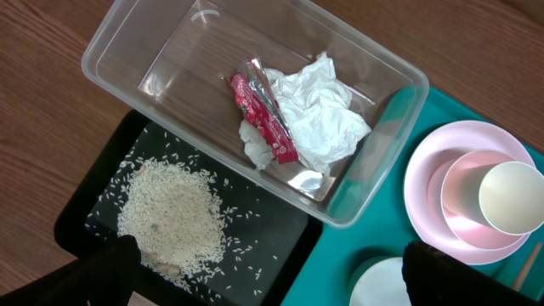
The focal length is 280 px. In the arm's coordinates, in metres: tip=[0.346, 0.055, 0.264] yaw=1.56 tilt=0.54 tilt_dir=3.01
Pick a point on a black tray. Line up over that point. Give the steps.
Black tray: at (286, 230)
Going straight down, the gripper lands at: (256, 195)
Offset right in the image: about 0.039 m
Offset up in the image: about -0.046 m
Image right, in the arm's axes = (cos(yaw), sin(yaw)) = (cos(1.56), sin(1.56)) = (0.011, 1.000)
Image up, in the arm's axes = (-sin(yaw), cos(yaw)) = (-1.000, 0.011)
Move = offset right * image right + offset up * image up = 0.039 * (0.011, 1.000) + (-0.046) * (-1.000, 0.011) = (0.046, 0.038) m
New position = tip + move = (0.346, 0.055) + (0.046, 0.038) = (0.392, 0.093) m
Length of the move = sqrt(0.046^2 + 0.038^2) = 0.060 m
Already lined up (within 0.02 m)? 0.060 >= 0.02, so no
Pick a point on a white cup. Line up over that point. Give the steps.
White cup: at (499, 188)
Going straight down, the gripper lands at: (256, 195)
Offset right in the image: about 0.251 m
Offset up in the image: about 0.017 m
Image right, in the arm's axes = (cos(yaw), sin(yaw)) = (cos(1.56), sin(1.56)) = (0.011, 1.000)
Image up, in the arm's axes = (-sin(yaw), cos(yaw)) = (-1.000, 0.011)
Move = offset right * image right + offset up * image up = 0.251 * (0.011, 1.000) + 0.017 * (-1.000, 0.011) = (-0.014, 0.251) m
New position = tip + move = (0.346, 0.055) + (-0.014, 0.251) = (0.332, 0.306) m
Length of the move = sqrt((-0.014)^2 + 0.251^2) = 0.251 m
Already lined up (within 0.02 m)? 0.251 >= 0.02, so no
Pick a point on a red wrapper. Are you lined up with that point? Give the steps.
Red wrapper: at (248, 81)
Going straight down, the gripper lands at: (256, 195)
Offset right in the image: about -0.012 m
Offset up in the image: about 0.136 m
Image right, in the arm's axes = (cos(yaw), sin(yaw)) = (cos(1.56), sin(1.56)) = (0.011, 1.000)
Image up, in the arm's axes = (-sin(yaw), cos(yaw)) = (-1.000, 0.011)
Move = offset right * image right + offset up * image up = -0.012 * (0.011, 1.000) + 0.136 * (-1.000, 0.011) = (-0.136, -0.011) m
New position = tip + move = (0.346, 0.055) + (-0.136, -0.011) = (0.210, 0.044) m
Length of the move = sqrt((-0.136)^2 + (-0.011)^2) = 0.136 m
Lined up (within 0.02 m)? 0.136 >= 0.02, so no
